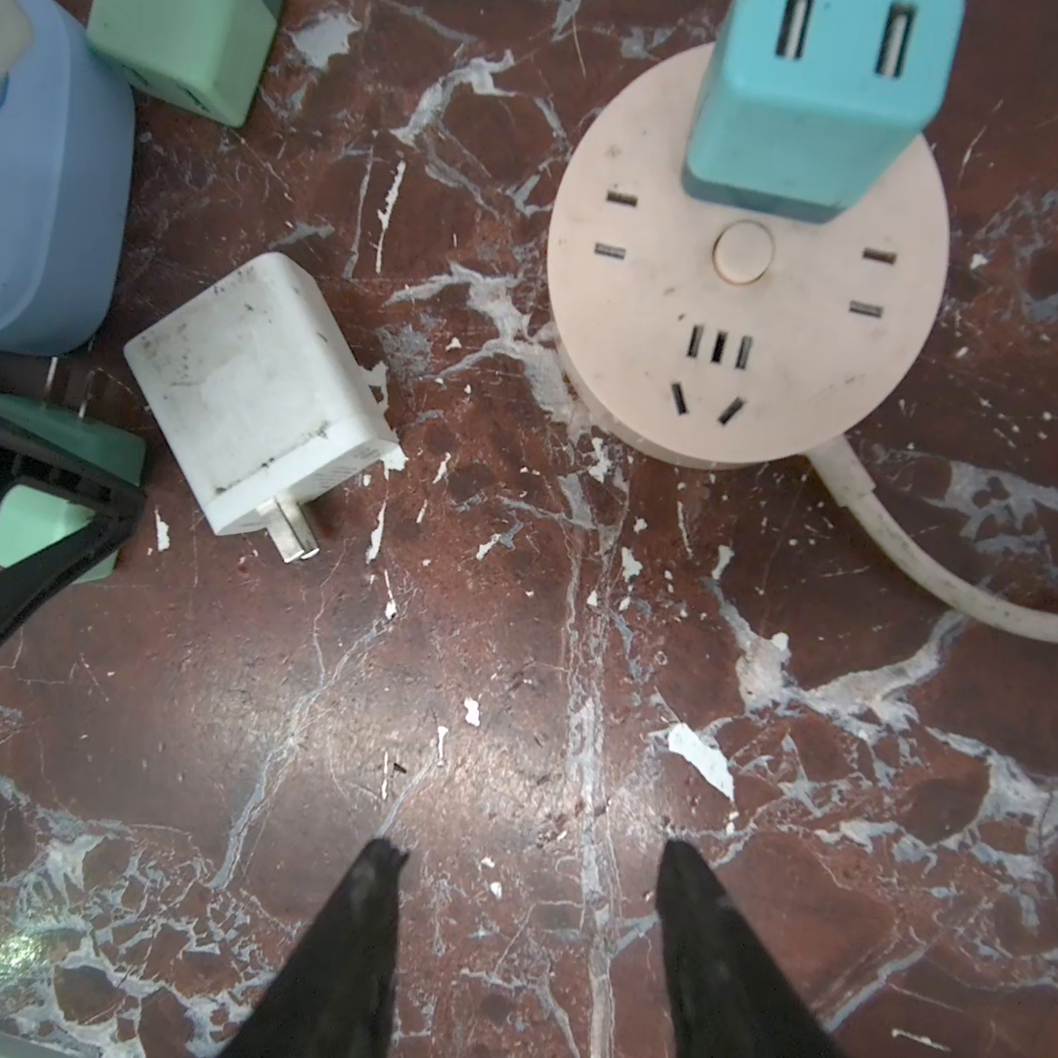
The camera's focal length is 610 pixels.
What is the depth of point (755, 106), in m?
0.116
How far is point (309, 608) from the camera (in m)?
0.202
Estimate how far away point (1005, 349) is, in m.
0.179
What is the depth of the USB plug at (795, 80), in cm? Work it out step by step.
Physical size ≈ 4.1 cm
Edges: (711, 61), (936, 112)
Size in the image = √((936 - 711)² + (112 - 61)²) = 231 px
Depth = focal length × physical size / size in the image = 610 × 4.1 / 231 = 10.8 cm
